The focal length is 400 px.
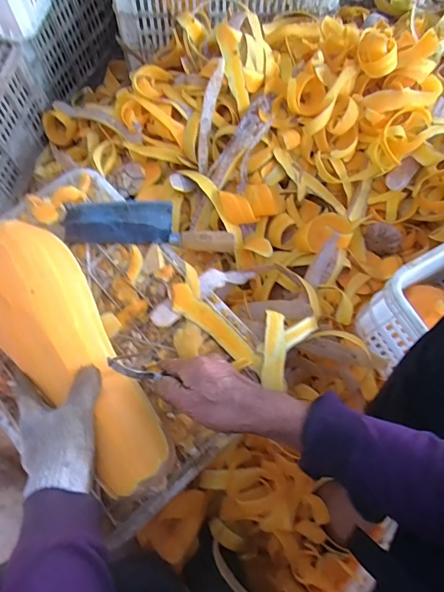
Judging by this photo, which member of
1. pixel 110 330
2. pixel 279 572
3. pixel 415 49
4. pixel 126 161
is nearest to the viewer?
pixel 110 330

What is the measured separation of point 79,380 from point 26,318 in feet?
0.33

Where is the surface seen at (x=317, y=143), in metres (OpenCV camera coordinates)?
(0.185, -0.293, 0.770)

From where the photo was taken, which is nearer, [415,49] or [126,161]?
[415,49]

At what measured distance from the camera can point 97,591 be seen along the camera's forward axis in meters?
0.34

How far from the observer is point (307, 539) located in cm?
64.7

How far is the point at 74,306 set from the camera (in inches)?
19.87

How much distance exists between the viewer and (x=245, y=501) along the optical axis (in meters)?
0.67

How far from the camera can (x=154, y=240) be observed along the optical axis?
644 millimetres

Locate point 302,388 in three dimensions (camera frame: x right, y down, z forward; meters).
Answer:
(0.154, 0.177, 0.767)

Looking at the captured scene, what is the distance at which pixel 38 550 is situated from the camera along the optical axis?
346 mm

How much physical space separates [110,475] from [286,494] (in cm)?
34.0

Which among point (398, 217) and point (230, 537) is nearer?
point (230, 537)

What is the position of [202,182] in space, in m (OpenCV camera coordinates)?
(-0.038, -0.223, 0.787)

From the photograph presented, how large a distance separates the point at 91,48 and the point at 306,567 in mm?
1262

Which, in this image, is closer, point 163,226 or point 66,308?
point 66,308

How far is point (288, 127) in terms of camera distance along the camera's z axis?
0.79 metres

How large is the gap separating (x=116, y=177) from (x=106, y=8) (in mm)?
545

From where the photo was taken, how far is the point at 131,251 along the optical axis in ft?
2.10

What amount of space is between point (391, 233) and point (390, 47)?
1.087 ft

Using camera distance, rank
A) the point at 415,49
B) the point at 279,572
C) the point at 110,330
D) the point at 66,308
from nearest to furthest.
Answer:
the point at 66,308 → the point at 110,330 → the point at 279,572 → the point at 415,49

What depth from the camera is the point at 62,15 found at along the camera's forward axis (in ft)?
3.09

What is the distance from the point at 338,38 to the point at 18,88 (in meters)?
0.66
